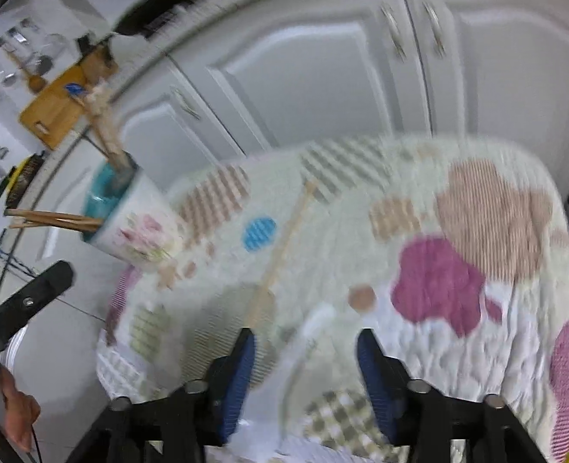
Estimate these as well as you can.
(1) Need depth of point x=338, y=87 from the camera. Report lengths in cm. Digits only.
Solution: 44.5
(2) Along the camera's depth axis, how much farther is point x=103, y=355 than point x=215, y=340? Report lengths in cm. Digits only.
Solution: 7.6
(3) In this image, is point x=335, y=54 over 20 cm away from the camera? True or false?
Solution: True
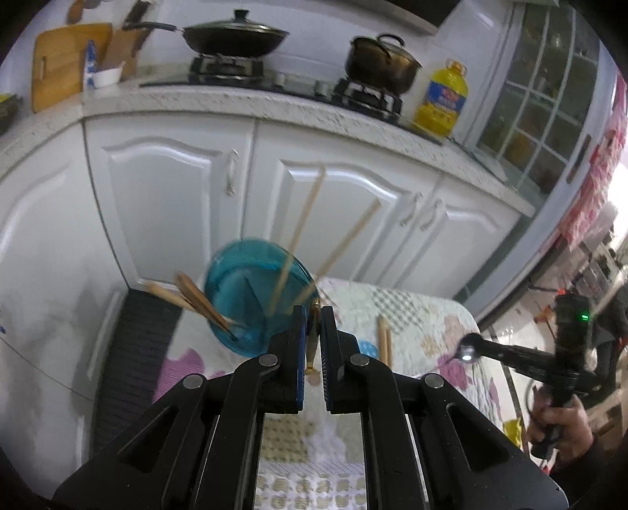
(4) Need depth of point x=178, y=245 from the camera. Report lengths in cm. Digits only.
Solution: 61.4
(5) Along the camera's depth axis, how much farther is point x=457, y=279 than point x=287, y=261? Report lengths in cm. Digits only.
Solution: 57.3
(6) In this image, is point x=241, y=409 over 7.6 cm away from the camera? True or false?
Solution: False
